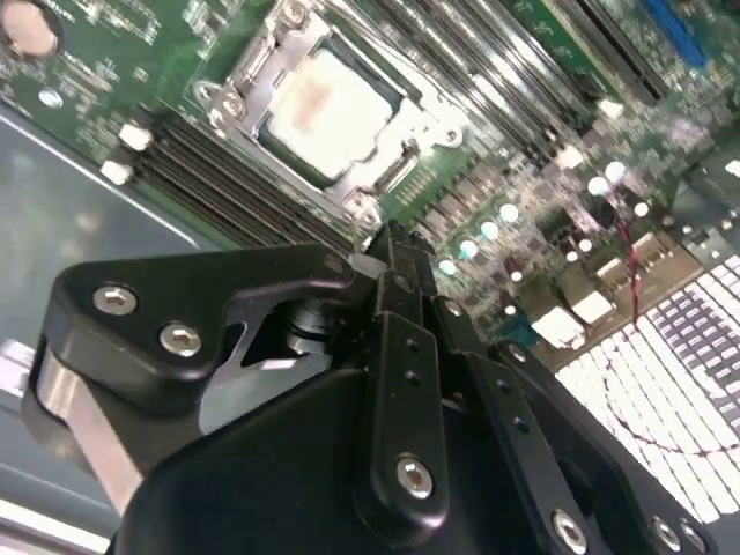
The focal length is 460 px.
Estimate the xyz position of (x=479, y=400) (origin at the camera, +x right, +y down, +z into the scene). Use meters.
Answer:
(0.021, 0.024, 0.088)

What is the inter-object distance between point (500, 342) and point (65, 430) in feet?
0.313

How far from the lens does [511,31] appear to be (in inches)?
7.07

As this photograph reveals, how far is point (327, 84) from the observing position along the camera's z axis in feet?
0.613

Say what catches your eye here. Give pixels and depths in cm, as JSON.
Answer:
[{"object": "cpu cover", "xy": [267, 64], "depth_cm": 18.5}]

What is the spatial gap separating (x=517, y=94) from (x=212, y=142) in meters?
0.136

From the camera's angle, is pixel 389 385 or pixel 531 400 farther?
pixel 531 400

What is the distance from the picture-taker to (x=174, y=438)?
6.6 cm

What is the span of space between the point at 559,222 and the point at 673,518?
6.53 inches

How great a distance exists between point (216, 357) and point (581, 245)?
0.651ft

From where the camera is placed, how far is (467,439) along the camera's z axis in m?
0.084

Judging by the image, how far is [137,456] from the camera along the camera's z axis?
0.201 feet

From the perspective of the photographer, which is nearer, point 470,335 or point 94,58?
point 470,335

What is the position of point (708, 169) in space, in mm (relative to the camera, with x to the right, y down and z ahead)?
(152, -47, 202)

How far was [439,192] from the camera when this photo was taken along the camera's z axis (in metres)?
0.219

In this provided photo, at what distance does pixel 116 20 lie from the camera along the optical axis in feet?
0.600

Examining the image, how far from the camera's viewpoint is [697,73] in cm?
18.7

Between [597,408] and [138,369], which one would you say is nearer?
[138,369]
